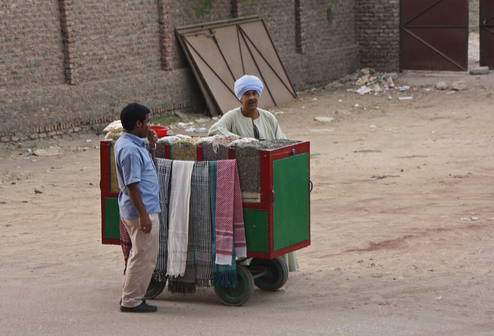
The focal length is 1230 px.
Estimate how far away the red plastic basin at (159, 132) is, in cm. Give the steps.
Opposite edges: (149, 128), (169, 129)
Real size: about 14.3 cm
Size in pixels = sqrt((169 - 149)^2 + (129 - 128)^2) = 20 px
Depth = focal length * real size / size in pixels = 1230 * 14.3 / 20 = 879.5 cm
